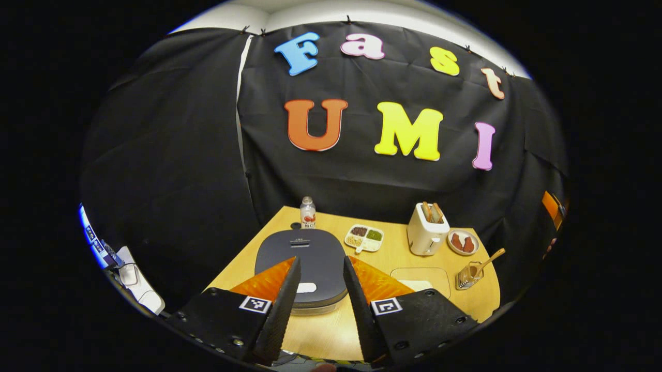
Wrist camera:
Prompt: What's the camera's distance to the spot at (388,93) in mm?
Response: 668 millimeters

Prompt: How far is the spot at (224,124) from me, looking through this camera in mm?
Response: 715 millimeters

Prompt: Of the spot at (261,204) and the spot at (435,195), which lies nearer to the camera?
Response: The spot at (435,195)

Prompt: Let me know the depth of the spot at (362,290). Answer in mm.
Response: 83 millimeters

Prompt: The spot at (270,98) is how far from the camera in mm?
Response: 740 millimeters

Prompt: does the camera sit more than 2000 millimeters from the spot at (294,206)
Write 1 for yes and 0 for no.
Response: 0

